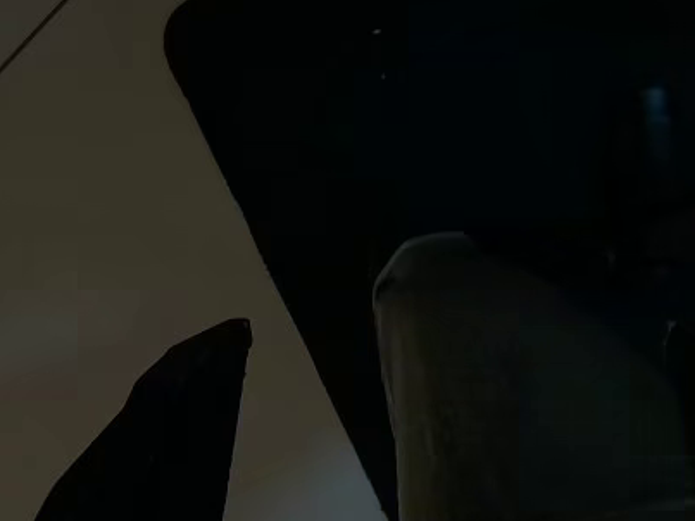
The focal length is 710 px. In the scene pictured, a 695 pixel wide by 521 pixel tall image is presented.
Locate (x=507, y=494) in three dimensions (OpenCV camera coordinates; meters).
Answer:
(0.028, 0.040, 0.119)

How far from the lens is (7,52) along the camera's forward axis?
0.60 m

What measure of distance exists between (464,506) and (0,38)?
60.6 cm

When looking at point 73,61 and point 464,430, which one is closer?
point 464,430

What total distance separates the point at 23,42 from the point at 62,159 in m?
0.10

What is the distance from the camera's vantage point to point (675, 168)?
59.0cm

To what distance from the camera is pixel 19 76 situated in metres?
0.60

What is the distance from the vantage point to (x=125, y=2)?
599 millimetres

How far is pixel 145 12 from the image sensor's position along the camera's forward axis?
60.1 cm

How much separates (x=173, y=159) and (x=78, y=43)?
0.394 feet

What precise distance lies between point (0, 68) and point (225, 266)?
0.796 feet

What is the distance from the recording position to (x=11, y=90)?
0.60 m

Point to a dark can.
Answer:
(549, 471)

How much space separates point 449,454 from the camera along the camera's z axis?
13.6 centimetres

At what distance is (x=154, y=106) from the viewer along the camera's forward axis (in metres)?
0.61

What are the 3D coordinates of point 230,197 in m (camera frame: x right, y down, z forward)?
(-0.099, -0.054, 0.615)

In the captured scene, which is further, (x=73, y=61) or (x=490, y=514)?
(x=73, y=61)
